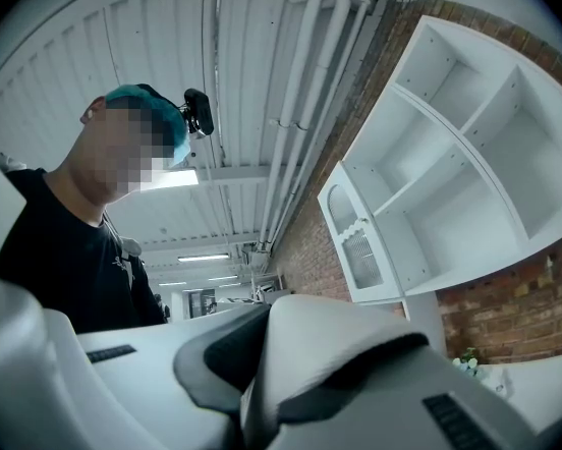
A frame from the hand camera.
the spot at pixel [219, 290] rearward offset from the spot at pixel [341, 111] (feet) = 9.9
the spot at pixel [265, 154] compared to the spot at pixel [208, 207], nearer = spot at pixel [265, 154]
lens-to-spot at pixel [159, 203] distance (feet) = 6.8
